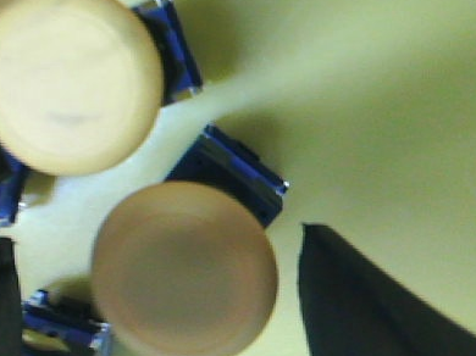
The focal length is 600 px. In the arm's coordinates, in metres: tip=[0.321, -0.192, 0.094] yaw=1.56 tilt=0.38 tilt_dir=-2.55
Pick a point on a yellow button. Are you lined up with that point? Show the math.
Yellow button: at (183, 259)
Spot straight below the gripper: (170, 267)
Gap right in the picture ≈ 0.002 m
Gap up in the picture ≈ 0.002 m
Picture right, in the arm's axes = (cos(yaw), sin(yaw)) = (cos(1.56), sin(1.56)) = (0.011, 1.000)
Picture up, in the arm's axes = (-sin(yaw), cos(yaw)) = (-1.000, 0.011)
Move = gap right × picture right + gap up × picture up = 0.002 × (0.011, 1.000) + 0.002 × (-1.000, 0.011) = (-0.002, 0.002) m
Goal = tip + move = (0.321, -0.192) + (-0.002, 0.002) = (0.319, -0.190) m
Length of the move = √((-0.002)² + 0.002²) = 0.003 m
Lined up (within 0.02 m)? 0.003 < 0.02, so yes
